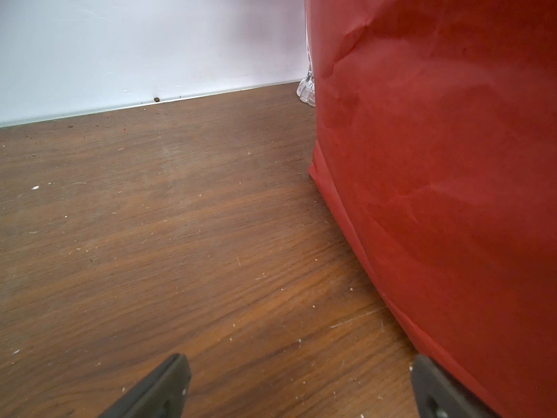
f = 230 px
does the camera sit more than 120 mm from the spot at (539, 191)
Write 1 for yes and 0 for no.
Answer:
0
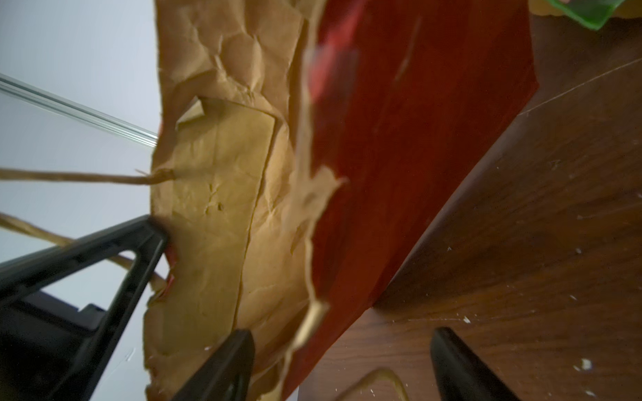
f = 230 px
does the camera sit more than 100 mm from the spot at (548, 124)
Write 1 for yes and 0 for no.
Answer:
1
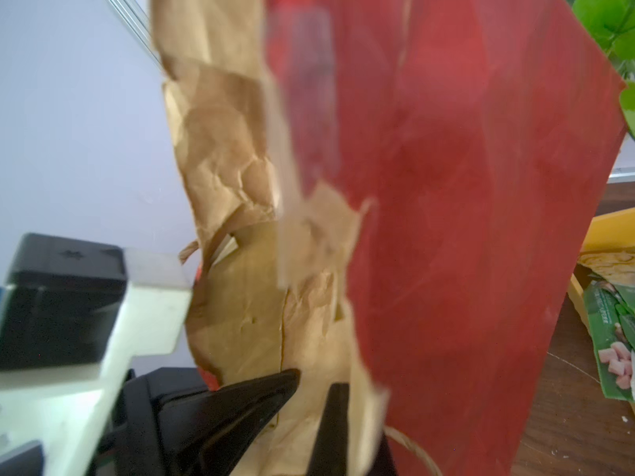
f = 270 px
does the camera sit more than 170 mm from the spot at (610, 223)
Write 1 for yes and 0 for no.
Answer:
1
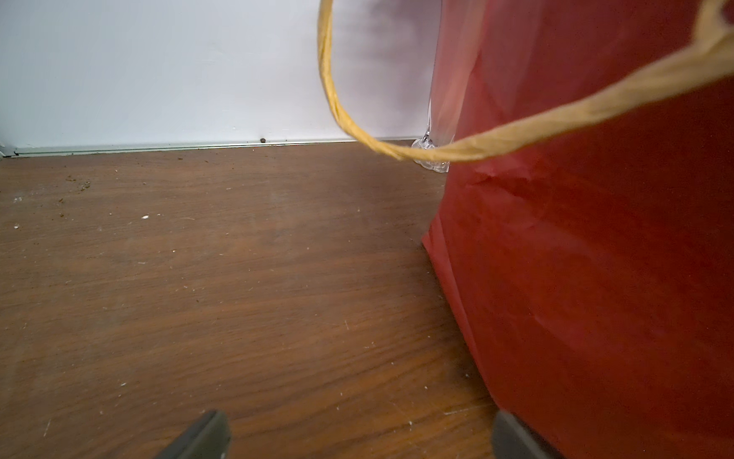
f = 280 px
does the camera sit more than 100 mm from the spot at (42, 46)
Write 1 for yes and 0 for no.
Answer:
1
